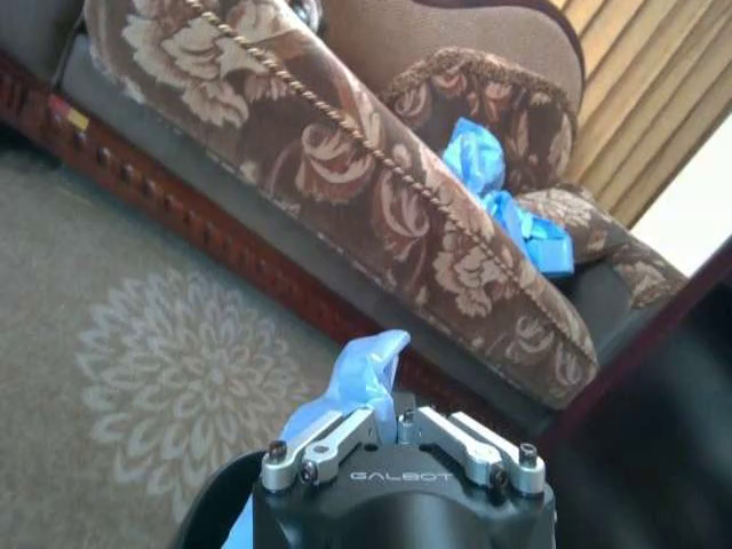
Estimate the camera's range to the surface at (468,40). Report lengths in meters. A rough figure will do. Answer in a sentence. Along the camera's viewing axis, the surface at (468,40) is 1.58 meters out.
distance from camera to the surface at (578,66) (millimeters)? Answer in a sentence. The range from the camera to the surface at (578,66) is 1847 millimeters.
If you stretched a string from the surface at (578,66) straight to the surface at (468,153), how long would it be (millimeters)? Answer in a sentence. The surface at (468,153) lies at a distance from the surface at (578,66) of about 1107 millimeters.
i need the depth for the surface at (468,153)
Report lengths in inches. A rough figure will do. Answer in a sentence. Relative to the camera, the surface at (468,153) sits at a depth of 46 inches.
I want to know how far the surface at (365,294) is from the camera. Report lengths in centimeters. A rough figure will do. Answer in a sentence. Measured from the camera, the surface at (365,294) is 89 centimeters away.
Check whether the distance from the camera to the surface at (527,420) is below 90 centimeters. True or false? False.
